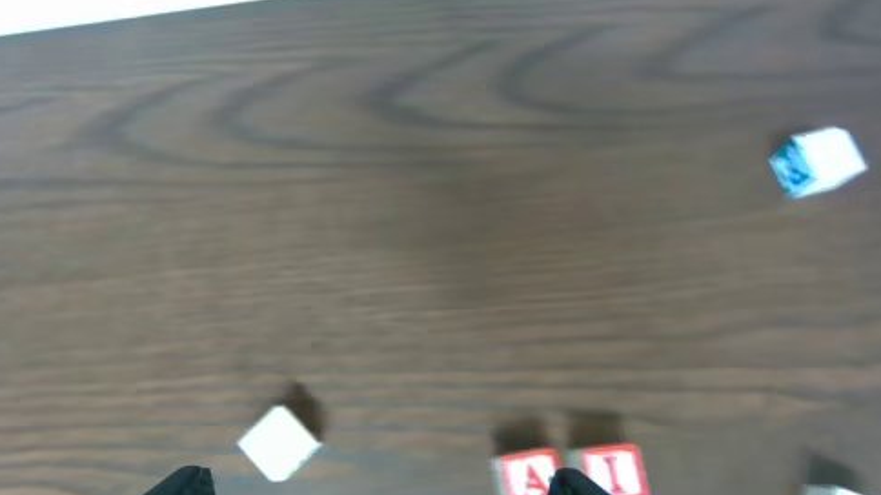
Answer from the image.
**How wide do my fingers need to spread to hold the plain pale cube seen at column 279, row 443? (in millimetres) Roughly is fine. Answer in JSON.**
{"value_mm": 33}

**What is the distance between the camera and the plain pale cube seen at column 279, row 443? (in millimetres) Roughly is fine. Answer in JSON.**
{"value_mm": 327}

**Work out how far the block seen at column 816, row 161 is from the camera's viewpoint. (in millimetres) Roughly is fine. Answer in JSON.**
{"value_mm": 363}

